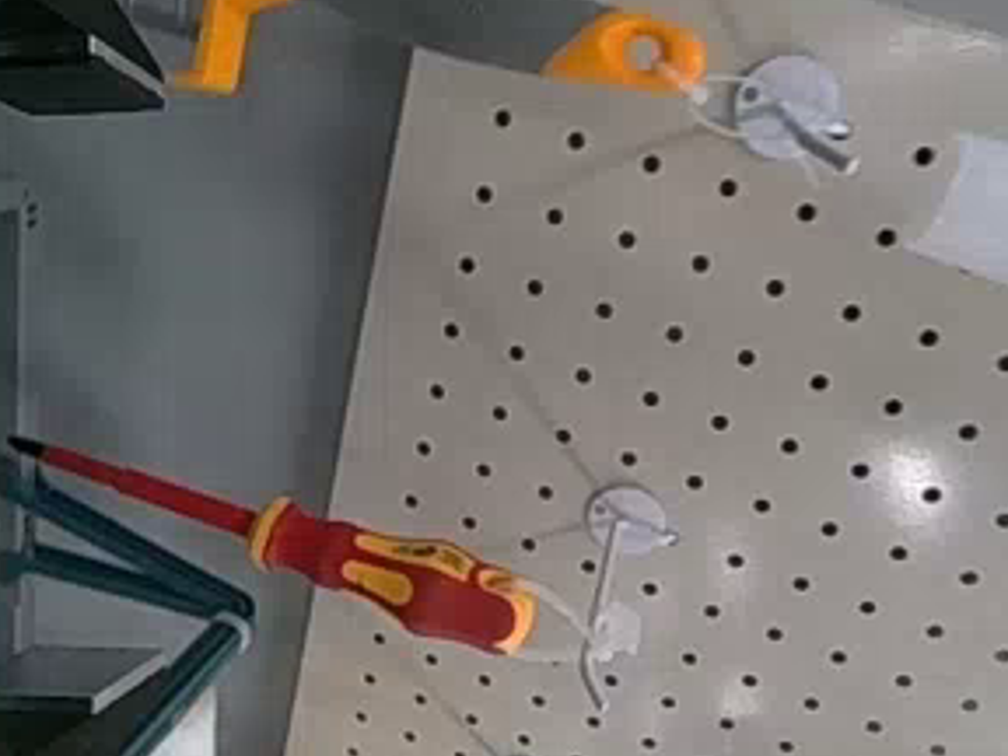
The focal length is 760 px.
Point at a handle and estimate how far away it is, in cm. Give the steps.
Pixel: (456, 600)
Edges: (249, 538), (533, 616)
Apparent span = √((533 − 249)² + (616 − 538)²) = 295 px
Physical span ≈ 10.0 cm
Distance = focal length × physical span ÷ apparent span = 760 × 10.0 ÷ 295 = 25.8 cm
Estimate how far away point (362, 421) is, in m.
0.343
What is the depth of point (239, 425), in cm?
39.3
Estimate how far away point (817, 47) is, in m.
0.250
